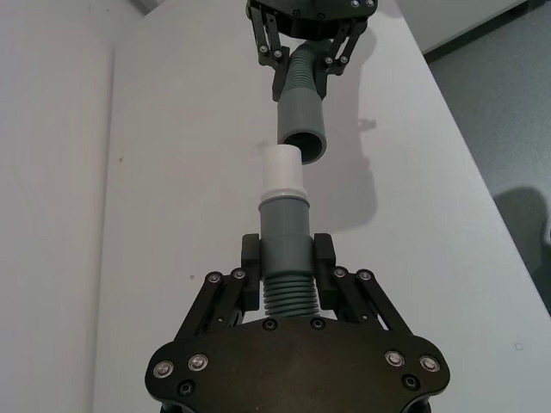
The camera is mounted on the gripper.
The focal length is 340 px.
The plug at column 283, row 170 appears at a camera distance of 17.7 cm.
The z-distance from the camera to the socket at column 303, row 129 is 18.9 cm.
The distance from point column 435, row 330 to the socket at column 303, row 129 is 18.7 cm.
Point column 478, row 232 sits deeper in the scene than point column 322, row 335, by 15.4 cm.
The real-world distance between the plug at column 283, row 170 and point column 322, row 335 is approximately 8.9 cm.
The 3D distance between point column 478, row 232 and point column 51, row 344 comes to 42.2 cm.
